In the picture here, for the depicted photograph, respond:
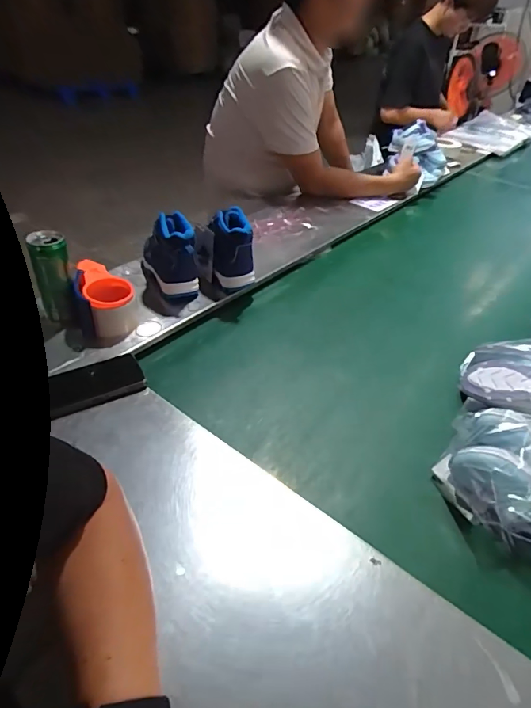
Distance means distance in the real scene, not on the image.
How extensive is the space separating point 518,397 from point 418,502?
0.230 meters

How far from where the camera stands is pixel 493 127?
210.6 cm

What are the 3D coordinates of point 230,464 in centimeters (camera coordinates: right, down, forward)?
(-4.5, 14.2, 56.7)

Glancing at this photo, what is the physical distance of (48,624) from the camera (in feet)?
1.550

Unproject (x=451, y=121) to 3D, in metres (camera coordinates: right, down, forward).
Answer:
(0.883, -1.105, 2.102)

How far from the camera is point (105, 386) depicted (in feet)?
2.107

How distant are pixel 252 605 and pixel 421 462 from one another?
0.315 meters

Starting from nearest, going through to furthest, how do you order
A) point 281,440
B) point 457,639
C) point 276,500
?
point 457,639, point 276,500, point 281,440

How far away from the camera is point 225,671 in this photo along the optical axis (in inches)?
15.26

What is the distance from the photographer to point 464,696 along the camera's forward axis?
388 millimetres

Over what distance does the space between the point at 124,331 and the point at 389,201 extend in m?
0.965

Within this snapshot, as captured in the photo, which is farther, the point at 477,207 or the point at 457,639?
the point at 477,207

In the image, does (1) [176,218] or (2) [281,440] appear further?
(1) [176,218]

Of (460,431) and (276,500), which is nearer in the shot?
(276,500)

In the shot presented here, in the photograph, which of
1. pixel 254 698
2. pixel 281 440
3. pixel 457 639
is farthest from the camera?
pixel 281 440

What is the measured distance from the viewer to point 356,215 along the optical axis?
4.166 ft

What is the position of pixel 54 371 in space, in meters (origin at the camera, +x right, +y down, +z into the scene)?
(-0.320, 0.027, 0.670)

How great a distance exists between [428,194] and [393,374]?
97.4cm

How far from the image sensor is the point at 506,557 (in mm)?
509

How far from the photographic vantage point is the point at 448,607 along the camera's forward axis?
0.446m

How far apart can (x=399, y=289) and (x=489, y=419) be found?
0.473 metres

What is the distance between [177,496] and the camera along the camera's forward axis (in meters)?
0.526

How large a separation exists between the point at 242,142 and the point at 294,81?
0.841 ft
